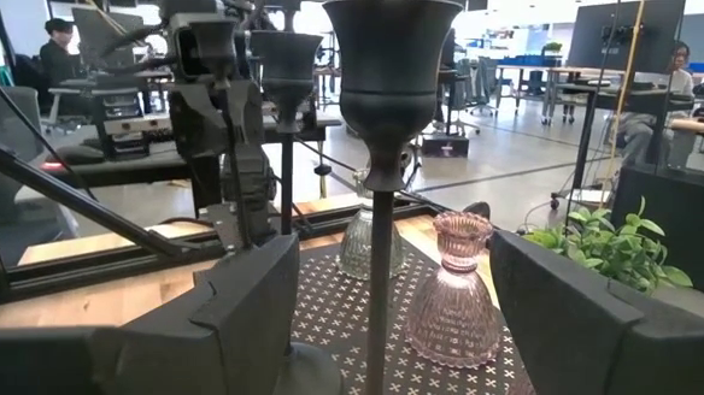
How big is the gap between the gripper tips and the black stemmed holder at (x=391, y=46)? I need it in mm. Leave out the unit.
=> 54
